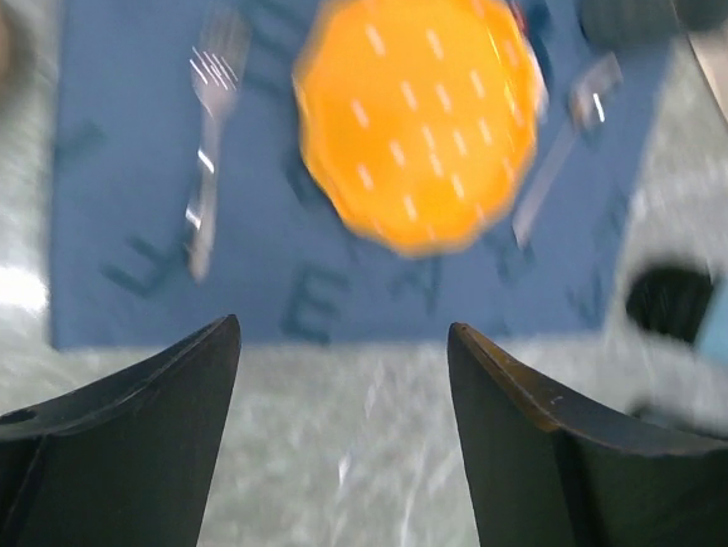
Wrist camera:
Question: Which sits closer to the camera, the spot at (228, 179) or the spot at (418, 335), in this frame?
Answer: the spot at (228, 179)

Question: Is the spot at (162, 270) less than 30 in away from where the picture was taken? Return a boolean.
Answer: true

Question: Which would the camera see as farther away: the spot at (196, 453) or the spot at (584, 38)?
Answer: the spot at (584, 38)

